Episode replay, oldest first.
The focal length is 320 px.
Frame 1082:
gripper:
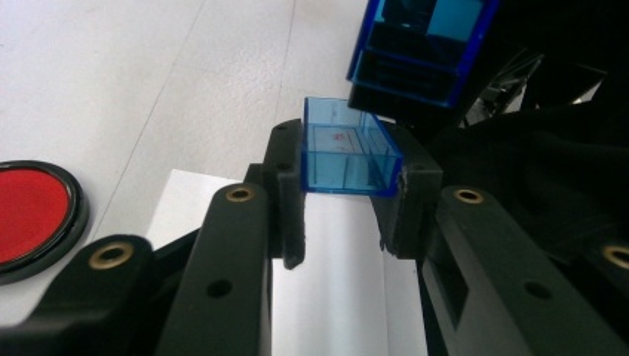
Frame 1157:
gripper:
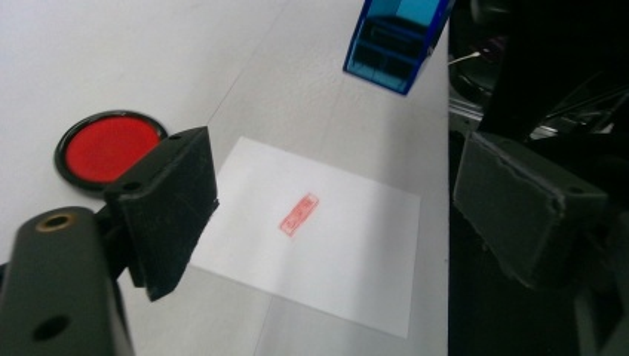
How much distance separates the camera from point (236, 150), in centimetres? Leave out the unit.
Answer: 24.3
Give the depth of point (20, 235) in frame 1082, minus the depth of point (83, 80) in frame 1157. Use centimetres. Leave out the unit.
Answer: -9.5
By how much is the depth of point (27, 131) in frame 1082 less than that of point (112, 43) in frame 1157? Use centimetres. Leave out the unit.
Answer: 8.0
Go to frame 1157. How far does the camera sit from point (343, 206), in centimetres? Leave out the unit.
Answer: 23.1
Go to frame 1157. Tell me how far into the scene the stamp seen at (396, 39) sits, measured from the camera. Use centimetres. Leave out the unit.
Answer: 12.4
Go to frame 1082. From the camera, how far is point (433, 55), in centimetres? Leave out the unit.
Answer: 9.3
